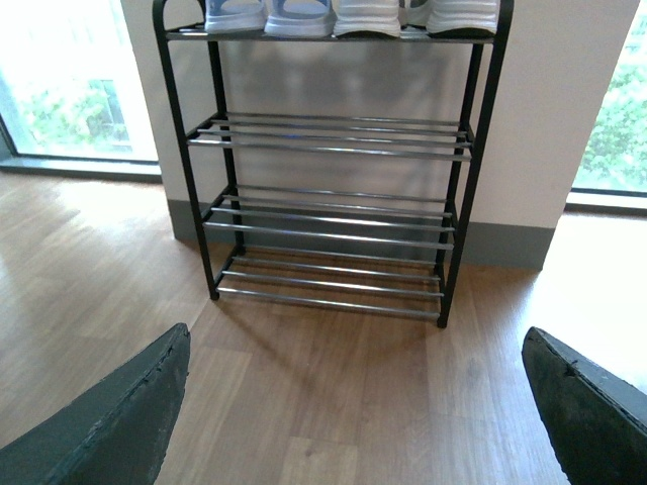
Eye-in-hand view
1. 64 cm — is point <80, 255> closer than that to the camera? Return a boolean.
False
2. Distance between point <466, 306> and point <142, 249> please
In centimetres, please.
83.3
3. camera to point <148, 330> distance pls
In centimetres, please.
82.5
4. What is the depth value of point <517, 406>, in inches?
26.0
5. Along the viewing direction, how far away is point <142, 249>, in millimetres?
1080
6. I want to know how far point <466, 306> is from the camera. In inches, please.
33.7
